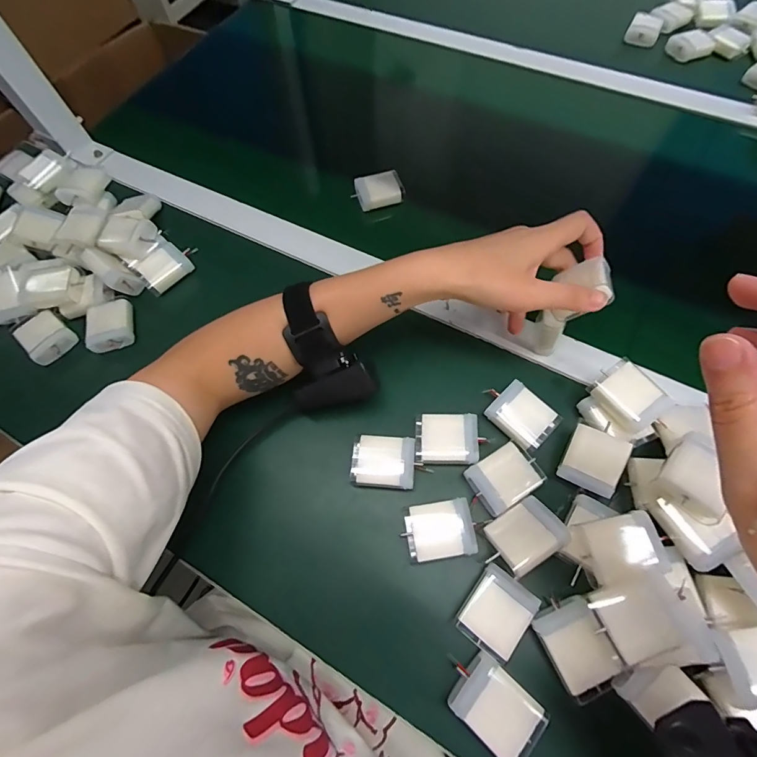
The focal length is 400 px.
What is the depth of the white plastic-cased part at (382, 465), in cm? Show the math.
Endpoints: (351, 462), (414, 462)
Physical size ~ 5.2 cm
Size in pixels = 414 - 351 = 63 px
Distance from the camera = focal length * physical size / size in pixels = 400 * 5.2 / 63 = 33.0 cm
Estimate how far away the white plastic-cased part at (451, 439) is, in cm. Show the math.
Endpoints: (415, 439), (478, 439)
Physical size ~ 5.2 cm
Size in pixels = 478 - 415 = 63 px
Distance from the camera = focal length * physical size / size in pixels = 400 * 5.2 / 63 = 33.0 cm
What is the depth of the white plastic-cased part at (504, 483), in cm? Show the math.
Endpoints: (480, 499), (534, 461)
Physical size ~ 5.3 cm
Size in pixels = sqrt((534 - 480)**2 + (499 - 461)**2) = 66 px
Distance from the camera = focal length * physical size / size in pixels = 400 * 5.3 / 66 = 32.1 cm
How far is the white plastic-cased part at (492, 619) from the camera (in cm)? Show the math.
Endpoints: (517, 581), (477, 645)
Physical size ~ 5.5 cm
Size in pixels = sqrt((517 - 477)**2 + (645 - 581)**2) = 75 px
Distance from the camera = focal length * physical size / size in pixels = 400 * 5.5 / 75 = 29.3 cm
